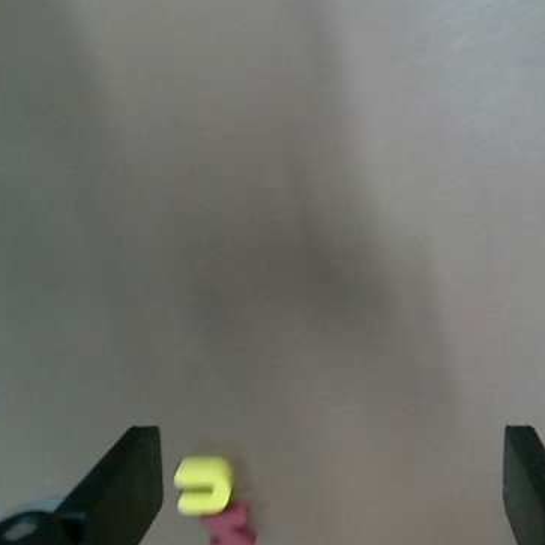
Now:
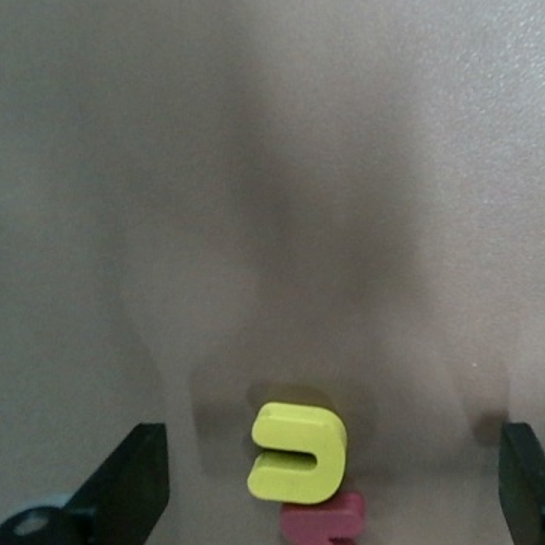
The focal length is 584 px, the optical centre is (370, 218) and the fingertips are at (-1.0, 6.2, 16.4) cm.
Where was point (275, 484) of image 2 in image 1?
[192, 506]
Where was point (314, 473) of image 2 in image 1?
[213, 498]
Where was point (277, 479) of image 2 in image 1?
[193, 503]
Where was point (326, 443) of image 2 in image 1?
[218, 482]
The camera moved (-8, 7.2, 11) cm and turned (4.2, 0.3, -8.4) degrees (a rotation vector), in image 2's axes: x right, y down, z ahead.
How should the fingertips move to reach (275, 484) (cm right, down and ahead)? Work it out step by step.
Match in image 1: (192, 506)
Lens distortion: small
Corrected for the turn = (192, 506) rotated by (-4.2, -0.3, 8.4) degrees = (137, 531)
Parallax in x = 137 - 275 = -138 px
Pixels from centre = 137 - 370 = -233 px
Depth = (focal length · move right - pixels from centre · move ahead) / parallax = (584 · (-8) - (-233) · 11) / (-138) = (-4672 - (-2563)) / (-138) = -2109 / (-138) = 15.3 cm
Right of the camera = (x - centre x) · depth / focal length = (275 - 370) · 15.3 / 584 = -2.5 cm
Down from the camera = (y - centre y) · depth / focal length = (484 - 218) · 15.3 / 584 = 7.0 cm
Offset = (right, down, depth) - fingertips = (-2.5, 7.0, 15.3) - (-1.0, 6.2, 16.4) = (-1.5, 0.8, -1.1) cm
Between the fingers? yes
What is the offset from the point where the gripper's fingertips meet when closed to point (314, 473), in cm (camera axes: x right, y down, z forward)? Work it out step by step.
Match in image 1: (213, 498)
Lens distortion: small
Corrected for the turn = (213, 498) rotated by (-4.2, -0.3, 8.4) degrees = (160, 525)
Parallax in x = 160 - 314 = -154 px
Pixels from centre = 160 - 370 = -210 px
Depth = (focal length · move right - pixels from centre · move ahead) / parallax = (584 · (-8) - (-210) · 11) / (-154) = (-4672 - (-2310)) / (-154) = -2362 / (-154) = 15.3 cm
Right of the camera = (x - centre x) · depth / focal length = (314 - 370) · 15.3 / 584 = -1.5 cm
Down from the camera = (y - centre y) · depth / focal length = (473 - 218) · 15.3 / 584 = 6.7 cm
Offset = (right, down, depth) - fingertips = (-1.5, 6.7, 15.3) - (-1.0, 6.2, 16.4) = (-0.5, 0.5, -1.1) cm
Between the fingers? yes
